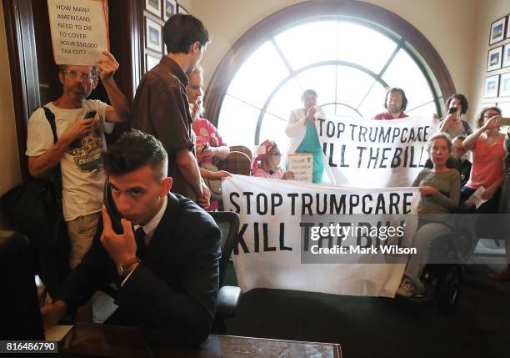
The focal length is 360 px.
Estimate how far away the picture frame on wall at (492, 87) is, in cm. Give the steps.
Edges: (493, 75), (490, 97)
True size ~ 23.2 cm
Apparent size = sqrt((493 - 490)**2 + (97 - 75)**2) = 22 px
Distance = focal length * true size / apparent size = 360 * 23.2 / 22 = 379.6 cm
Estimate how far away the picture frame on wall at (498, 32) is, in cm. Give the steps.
Edges: (509, 17), (489, 44)
True size ~ 34.4 cm
Apparent size = sqrt((509 - 489)**2 + (44 - 17)**2) = 34 px
Distance = focal length * true size / apparent size = 360 * 34.4 / 34 = 364.2 cm
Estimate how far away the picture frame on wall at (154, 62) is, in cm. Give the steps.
Edges: (146, 53), (146, 71)
True size ~ 13.9 cm
Apparent size = 71 - 53 = 18 px
Distance = focal length * true size / apparent size = 360 * 13.9 / 18 = 278.0 cm
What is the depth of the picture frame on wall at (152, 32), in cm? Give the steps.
Edges: (146, 16), (161, 52)
True size ~ 30.0 cm
Apparent size = sqrt((161 - 146)**2 + (52 - 16)**2) = 39 px
Distance = focal length * true size / apparent size = 360 * 30.0 / 39 = 276.9 cm
